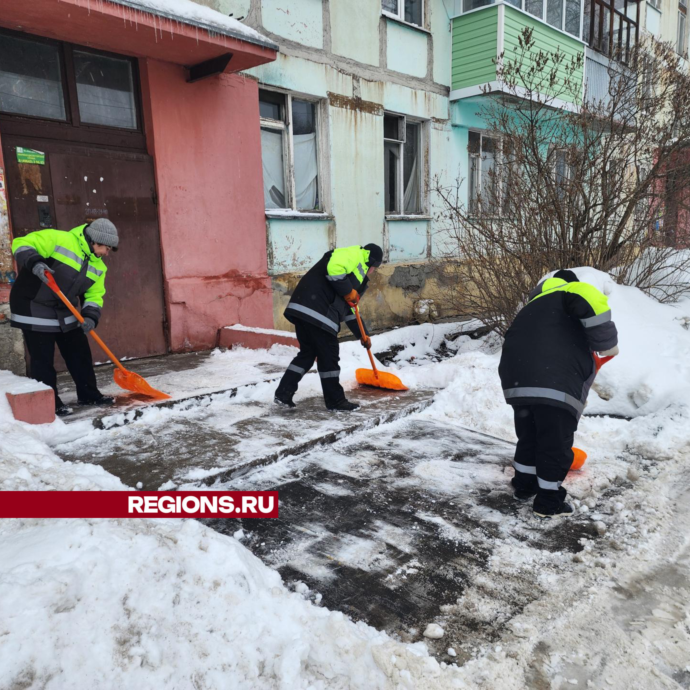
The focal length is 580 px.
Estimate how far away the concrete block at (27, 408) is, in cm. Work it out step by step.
Opposite edges: (8, 403), (54, 403)
Physical size ~ 32.4 cm
Apparent size = 54 - 8 = 46 px
Distance = focal length * physical size / apparent size = 580 * 32.4 / 46 = 408.5 cm
